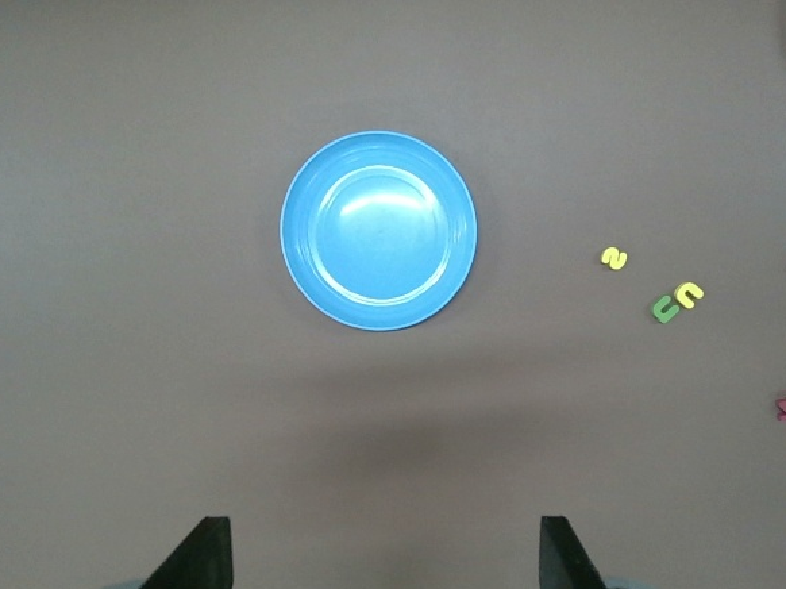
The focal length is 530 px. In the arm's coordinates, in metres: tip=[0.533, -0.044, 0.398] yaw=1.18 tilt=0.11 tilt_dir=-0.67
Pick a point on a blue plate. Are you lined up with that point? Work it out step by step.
Blue plate: pixel (378, 215)
Spot straight below the gripper: (420, 319)
Gap right in the picture: about -0.042 m
Gap up in the picture: about 0.107 m
Picture right, in the arm's axes = (cos(yaw), sin(yaw)) = (cos(1.18), sin(1.18)) = (0.381, 0.925)
Picture up, in the arm's axes = (-sin(yaw), cos(yaw)) = (-0.925, 0.381)
Move = gap right * picture right + gap up * picture up = -0.042 * (0.381, 0.925) + 0.107 * (-0.925, 0.381) = (-0.115, 0.002) m
Target = tip + move = (0.533, -0.044) + (-0.115, 0.002) = (0.418, -0.042) m
Length of the move = sqrt((-0.115)^2 + 0.002^2) = 0.115 m
Lined up (within 0.02 m)? 0.115 >= 0.02, so no
